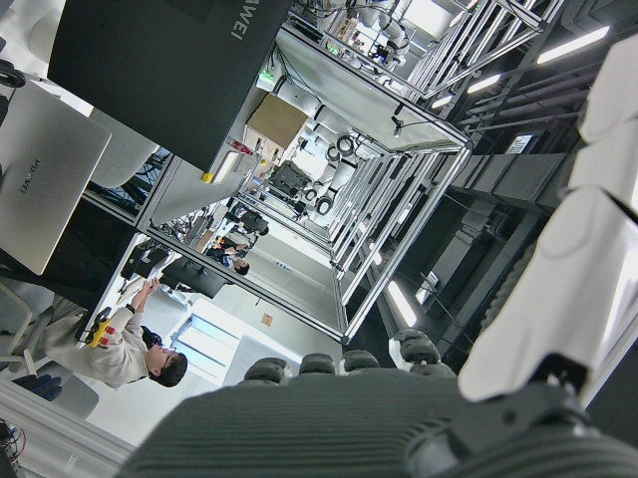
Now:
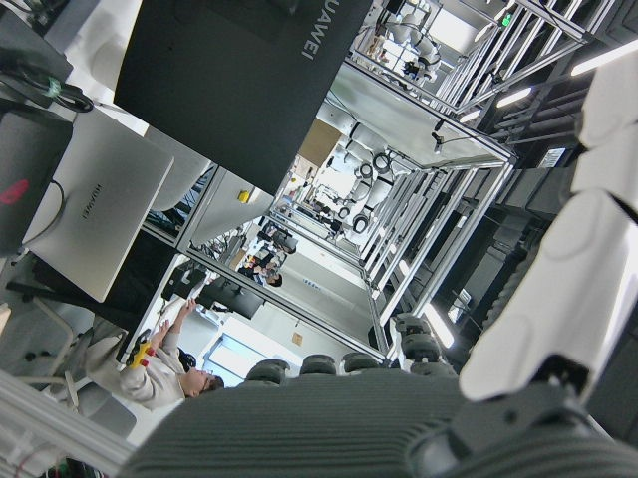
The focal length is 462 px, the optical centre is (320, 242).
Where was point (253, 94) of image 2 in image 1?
[185, 72]
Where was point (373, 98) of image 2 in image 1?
[338, 80]
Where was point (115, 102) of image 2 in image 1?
[49, 77]
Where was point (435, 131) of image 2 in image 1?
[394, 115]
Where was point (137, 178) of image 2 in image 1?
[74, 154]
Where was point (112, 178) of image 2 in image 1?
[50, 154]
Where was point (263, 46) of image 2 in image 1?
[193, 25]
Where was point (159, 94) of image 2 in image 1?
[93, 70]
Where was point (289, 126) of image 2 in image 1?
[220, 106]
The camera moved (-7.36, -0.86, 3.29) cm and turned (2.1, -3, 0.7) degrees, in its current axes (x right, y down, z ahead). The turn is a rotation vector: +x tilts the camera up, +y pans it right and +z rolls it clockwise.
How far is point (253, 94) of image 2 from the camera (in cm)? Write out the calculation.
In image 1: (185, 72)
Lens distortion: small
Without the rotation = (185, 72) rotated by (-2.1, 3, -0.7) degrees = (210, 95)
Parallax in x = 210 - 253 = -43 px
Pixels from centre = 210 - 320 = -110 px
Depth = (focal length * move right - pixels from centre * move ahead) / parallax = (462 * (-7.36) - (-110) * 3.29) / (-43) = (-3400.32 - (-361.9)) / (-43) = -3038.42 / (-43) = 70.7 cm
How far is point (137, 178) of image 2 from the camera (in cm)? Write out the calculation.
In image 1: (74, 154)
Lens distortion: small
Without the rotation = (74, 154) rotated by (-2.1, 3, -0.7) degrees = (105, 176)
Parallax in x = 105 - 137 = -32 px
Pixels from centre = 105 - 320 = -215 px
Depth = (focal length * move right - pixels from centre * move ahead) / parallax = (462 * (-7.36) - (-215) * 3.29) / (-32) = (-3400.32 - (-707.35)) / (-32) = -2692.97 / (-32) = 84.2 cm
